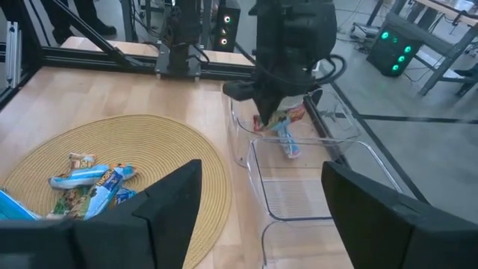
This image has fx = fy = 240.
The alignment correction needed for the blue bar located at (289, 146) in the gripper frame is 0.097 meters to the right and 0.151 meters down.
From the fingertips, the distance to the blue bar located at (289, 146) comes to 0.421 meters.
